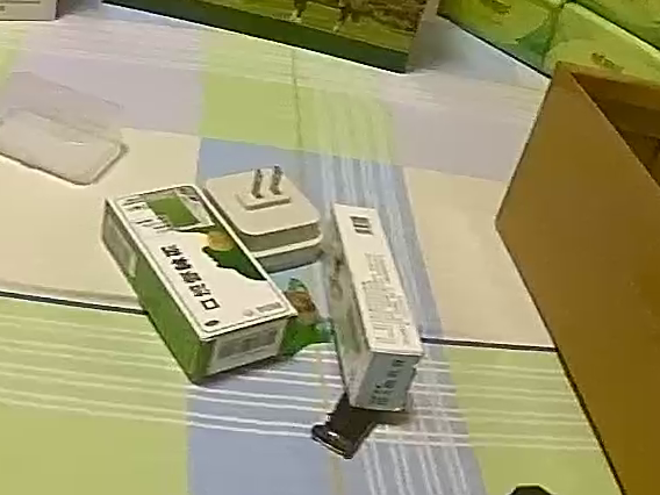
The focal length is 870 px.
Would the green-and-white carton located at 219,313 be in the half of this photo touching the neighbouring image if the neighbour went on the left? yes
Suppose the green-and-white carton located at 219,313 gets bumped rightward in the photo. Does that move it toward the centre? yes
